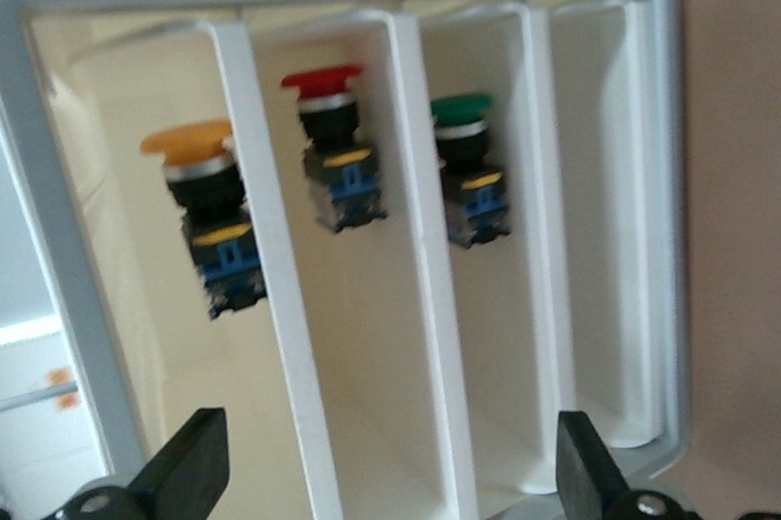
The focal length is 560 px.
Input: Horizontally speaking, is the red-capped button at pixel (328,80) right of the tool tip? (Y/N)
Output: N
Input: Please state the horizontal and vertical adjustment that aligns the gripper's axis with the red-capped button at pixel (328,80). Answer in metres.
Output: Left 0.04 m, up 0.12 m
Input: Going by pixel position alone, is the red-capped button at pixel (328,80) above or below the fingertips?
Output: Above
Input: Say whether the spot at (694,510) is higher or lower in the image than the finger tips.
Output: Lower
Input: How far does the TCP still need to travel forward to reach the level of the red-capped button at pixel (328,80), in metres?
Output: About 0.10 m
